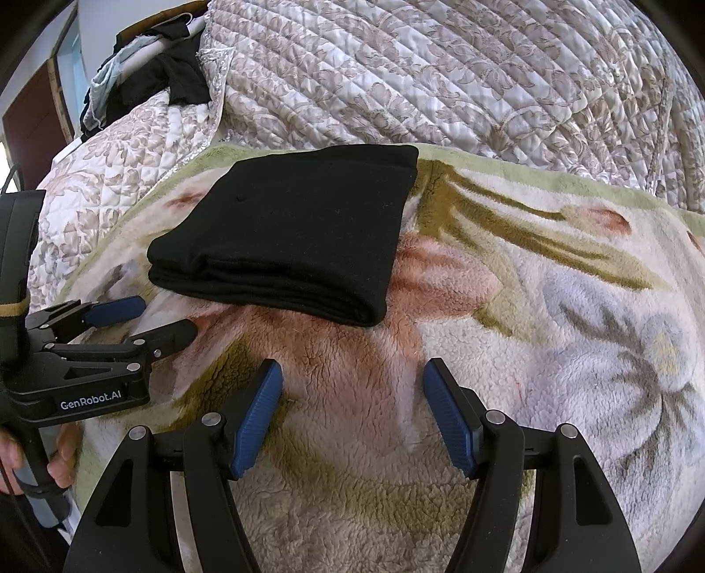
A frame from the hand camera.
depth at pixel (x=181, y=176) = 335 mm
measured distance pixel (x=415, y=311) to the blanket at (x=551, y=308) = 82 mm
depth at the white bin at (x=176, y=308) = No white bin visible
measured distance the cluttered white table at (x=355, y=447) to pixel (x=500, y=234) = Can't see any cluttered white table
